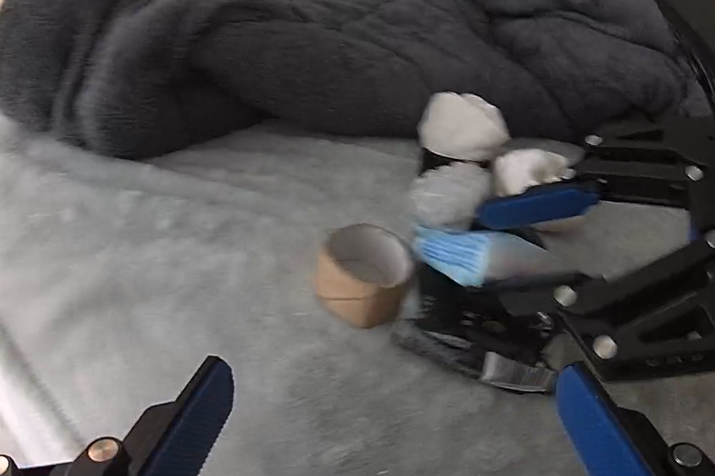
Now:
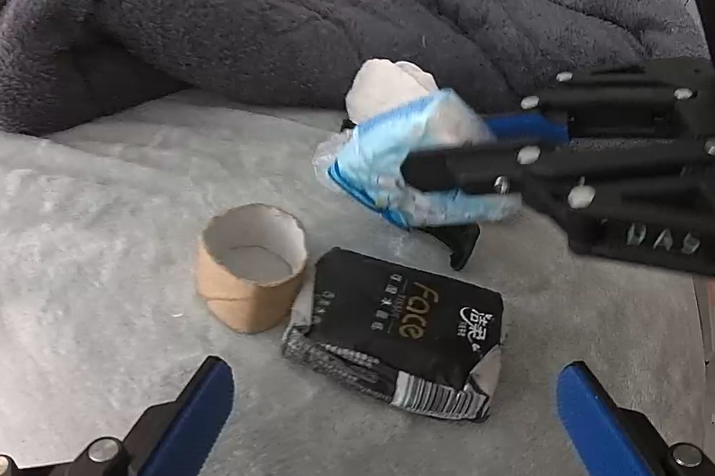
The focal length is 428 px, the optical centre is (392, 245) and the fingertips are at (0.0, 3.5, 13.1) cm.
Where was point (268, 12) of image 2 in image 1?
[346, 50]
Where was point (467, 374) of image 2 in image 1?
[538, 354]
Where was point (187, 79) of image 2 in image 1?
[272, 111]
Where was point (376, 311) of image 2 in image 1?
[464, 311]
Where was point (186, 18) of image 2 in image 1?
[277, 58]
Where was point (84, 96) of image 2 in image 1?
[180, 126]
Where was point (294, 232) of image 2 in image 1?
[395, 247]
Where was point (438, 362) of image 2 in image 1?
[513, 350]
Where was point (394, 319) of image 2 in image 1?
[478, 317]
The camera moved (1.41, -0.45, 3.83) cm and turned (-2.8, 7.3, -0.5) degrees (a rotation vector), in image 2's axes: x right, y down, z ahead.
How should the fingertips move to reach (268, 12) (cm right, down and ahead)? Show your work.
Match in image 1: (346, 50)
Lens distortion: too large to triangulate
Depth by eye: about 26.9 cm
Right of the camera: about -9.0 cm
Down from the camera: about -17.0 cm
From the fingertips = (right, down, depth) - fingertips = (-9.0, -17.0, 26.9) - (0.0, 3.5, 13.1) = (-9.0, -20.5, 13.8) cm
Is that point where the fingertips would close? no
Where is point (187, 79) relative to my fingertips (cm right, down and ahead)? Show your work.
Match in image 1: (272, 111)
Lens distortion: too large to triangulate
Depth by eye: about 25.9 cm
Right of the camera: about -14.4 cm
Down from the camera: about -11.6 cm
From the fingertips = (right, down, depth) - fingertips = (-14.4, -11.6, 25.9) - (0.0, 3.5, 13.1) = (-14.4, -15.1, 12.8) cm
Is that point where the fingertips would close? no
